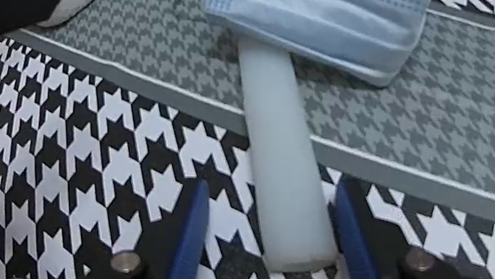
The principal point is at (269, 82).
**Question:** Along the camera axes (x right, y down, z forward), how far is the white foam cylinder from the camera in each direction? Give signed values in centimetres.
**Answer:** 0.4, 1.8, 13.7

